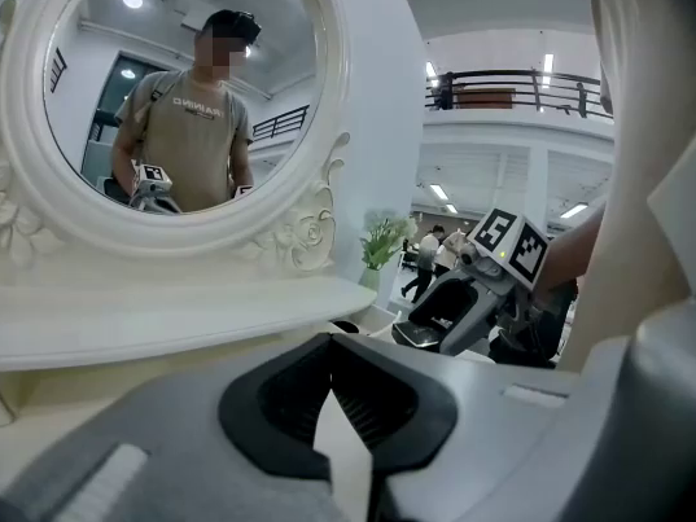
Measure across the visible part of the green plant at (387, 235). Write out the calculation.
Physical size ~ 14.4 cm
Endpoints: (380, 268), (393, 211)
Size in pixels = sqrt((393 - 380)**2 + (268 - 211)**2) = 58 px
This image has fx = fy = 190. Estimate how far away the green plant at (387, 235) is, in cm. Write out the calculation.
Depth = focal length * physical size / size in pixels = 190 * 14.4 / 58 = 47.2 cm
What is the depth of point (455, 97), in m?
2.479
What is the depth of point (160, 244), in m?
0.192
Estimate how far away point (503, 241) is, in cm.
17.6
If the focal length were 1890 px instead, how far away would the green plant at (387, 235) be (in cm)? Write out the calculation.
Depth = focal length * physical size / size in pixels = 1890 * 14.4 / 58 = 469.2 cm
